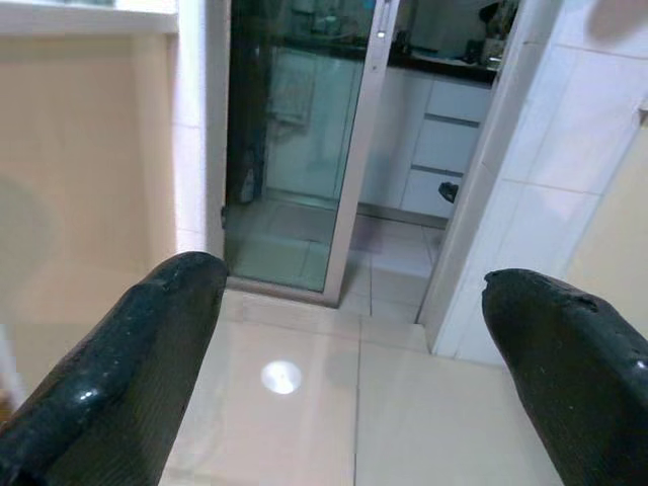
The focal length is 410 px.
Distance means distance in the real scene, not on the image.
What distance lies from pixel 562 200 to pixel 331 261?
2.039 ft

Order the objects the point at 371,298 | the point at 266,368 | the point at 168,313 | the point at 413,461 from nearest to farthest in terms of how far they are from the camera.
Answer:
the point at 168,313 < the point at 413,461 < the point at 266,368 < the point at 371,298

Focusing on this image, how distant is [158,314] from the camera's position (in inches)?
2.69

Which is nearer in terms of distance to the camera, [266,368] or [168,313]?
[168,313]

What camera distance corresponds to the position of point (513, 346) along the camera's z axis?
0.09m

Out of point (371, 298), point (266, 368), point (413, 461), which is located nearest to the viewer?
point (413, 461)

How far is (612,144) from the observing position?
80.9 cm

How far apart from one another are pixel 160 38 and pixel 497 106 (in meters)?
0.73

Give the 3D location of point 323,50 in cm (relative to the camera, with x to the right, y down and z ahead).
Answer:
(0.3, -45.8, 98.9)

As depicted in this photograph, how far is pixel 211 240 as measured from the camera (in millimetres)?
1130

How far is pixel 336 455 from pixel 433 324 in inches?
17.52

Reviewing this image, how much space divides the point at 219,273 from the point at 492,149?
918 millimetres

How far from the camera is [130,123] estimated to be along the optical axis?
0.80 m

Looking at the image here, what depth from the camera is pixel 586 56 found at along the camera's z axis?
75.7 cm

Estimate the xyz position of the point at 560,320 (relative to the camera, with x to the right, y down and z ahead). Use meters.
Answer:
(0.043, 0.015, 0.074)

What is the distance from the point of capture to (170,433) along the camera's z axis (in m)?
0.07

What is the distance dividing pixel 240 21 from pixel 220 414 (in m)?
0.91

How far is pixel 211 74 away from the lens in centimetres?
92.4

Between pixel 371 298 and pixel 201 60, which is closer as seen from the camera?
pixel 201 60

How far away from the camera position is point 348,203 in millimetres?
1130

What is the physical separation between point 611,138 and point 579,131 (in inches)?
2.42

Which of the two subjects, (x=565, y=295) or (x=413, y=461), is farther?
(x=413, y=461)

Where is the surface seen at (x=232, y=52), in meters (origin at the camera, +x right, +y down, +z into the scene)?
(-0.224, -0.466, 1.016)
